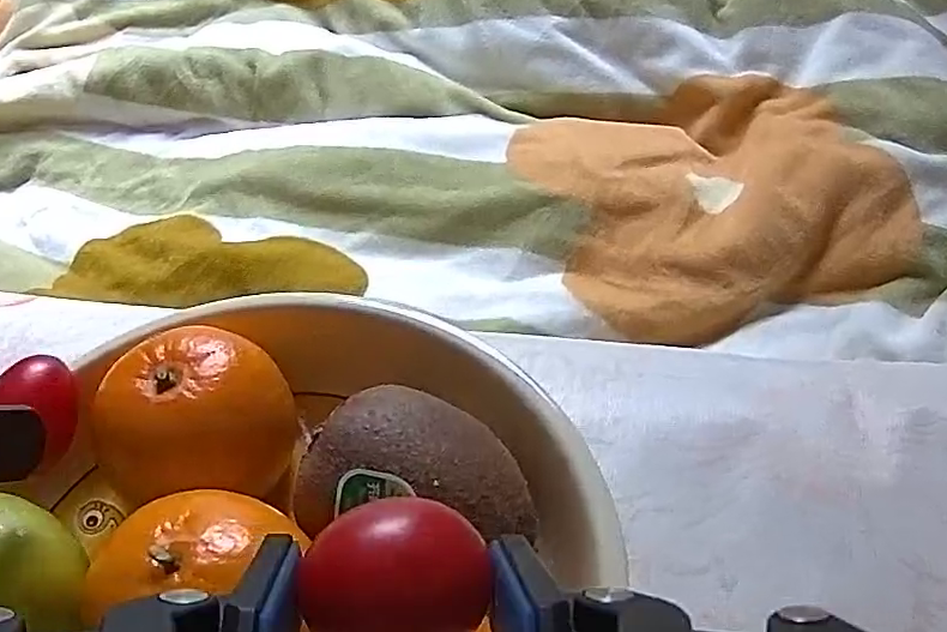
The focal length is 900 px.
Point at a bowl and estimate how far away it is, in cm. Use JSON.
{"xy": [598, 489], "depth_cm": 20.6}
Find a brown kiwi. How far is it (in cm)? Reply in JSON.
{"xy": [410, 453], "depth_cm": 20.9}
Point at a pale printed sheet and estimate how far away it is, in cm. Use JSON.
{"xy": [855, 473], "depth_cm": 22.9}
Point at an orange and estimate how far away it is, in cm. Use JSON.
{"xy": [193, 415], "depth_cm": 23.0}
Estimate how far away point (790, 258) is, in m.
0.508
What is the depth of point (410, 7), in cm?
73.9
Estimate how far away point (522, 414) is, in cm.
22.6
